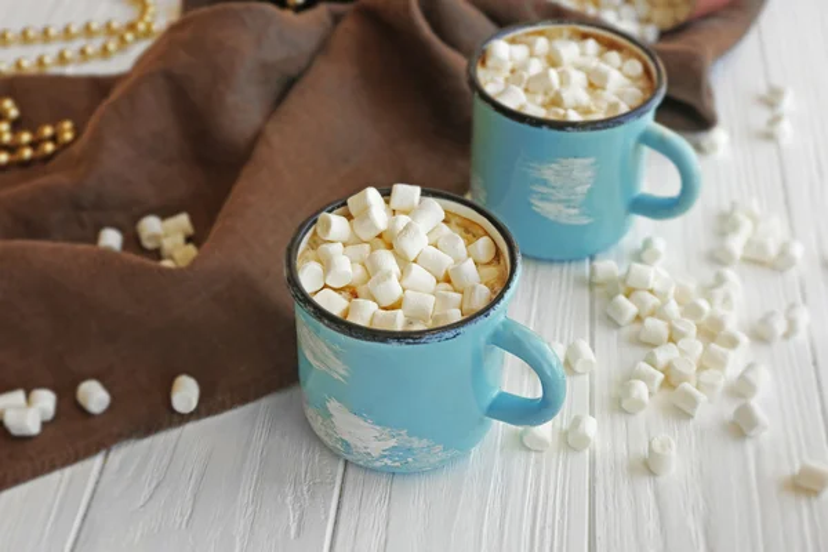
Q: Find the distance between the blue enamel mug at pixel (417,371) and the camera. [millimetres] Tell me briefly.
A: 584mm, roughly.
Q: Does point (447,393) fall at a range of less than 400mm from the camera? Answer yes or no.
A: No.
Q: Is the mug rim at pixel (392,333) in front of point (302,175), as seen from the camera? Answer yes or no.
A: Yes.
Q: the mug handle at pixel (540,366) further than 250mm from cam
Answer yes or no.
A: Yes.
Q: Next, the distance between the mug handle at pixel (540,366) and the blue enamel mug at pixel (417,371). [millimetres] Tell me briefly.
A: roughly 46mm
